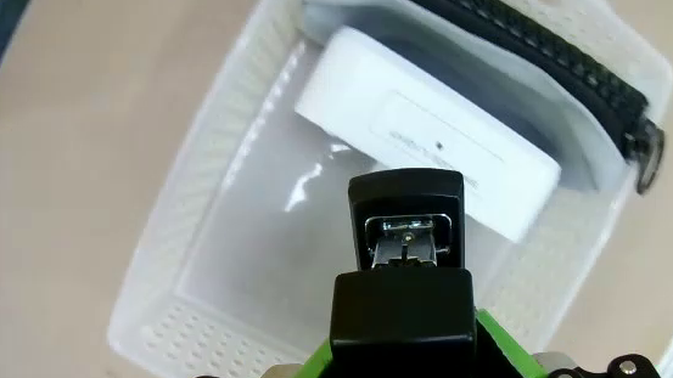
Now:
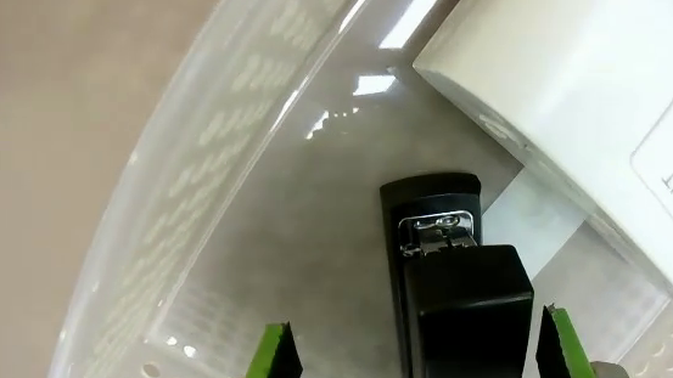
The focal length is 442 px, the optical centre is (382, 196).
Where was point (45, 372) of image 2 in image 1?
[101, 342]
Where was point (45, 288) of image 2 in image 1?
[106, 276]
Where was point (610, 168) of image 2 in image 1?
[360, 135]
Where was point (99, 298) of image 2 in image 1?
[158, 223]
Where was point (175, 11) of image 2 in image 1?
[178, 104]
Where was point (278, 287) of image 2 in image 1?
[248, 250]
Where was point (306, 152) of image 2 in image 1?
[254, 170]
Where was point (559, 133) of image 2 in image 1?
[334, 125]
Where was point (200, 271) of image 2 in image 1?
[204, 247]
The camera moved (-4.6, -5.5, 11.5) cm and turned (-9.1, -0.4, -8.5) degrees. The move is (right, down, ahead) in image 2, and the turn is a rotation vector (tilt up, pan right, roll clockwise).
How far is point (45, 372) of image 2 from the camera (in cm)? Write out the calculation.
Same point in image 1: (101, 342)
Lens distortion: too large to triangulate
Depth ≈ 16.0 cm
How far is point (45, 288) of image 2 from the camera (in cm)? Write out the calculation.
Same point in image 1: (106, 276)
Lens distortion: too large to triangulate
Depth ≈ 14.8 cm
